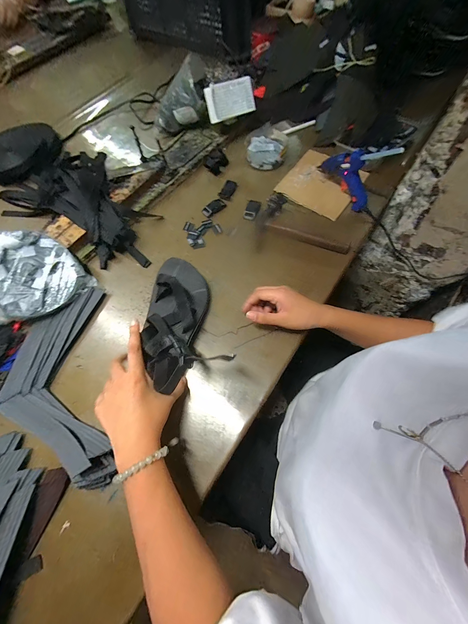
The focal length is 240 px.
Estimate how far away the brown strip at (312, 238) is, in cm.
48.2
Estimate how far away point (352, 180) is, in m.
0.458
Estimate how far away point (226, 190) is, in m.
0.543
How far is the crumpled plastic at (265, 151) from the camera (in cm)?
57.6
